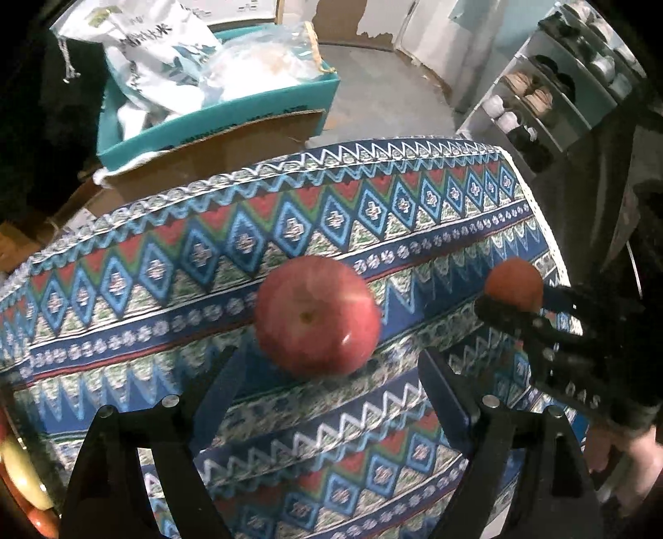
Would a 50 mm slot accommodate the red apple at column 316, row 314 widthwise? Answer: nope
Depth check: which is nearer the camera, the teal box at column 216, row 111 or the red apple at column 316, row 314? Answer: red apple
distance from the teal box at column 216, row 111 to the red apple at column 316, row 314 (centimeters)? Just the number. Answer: 28
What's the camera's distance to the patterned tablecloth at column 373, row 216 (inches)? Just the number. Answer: 8
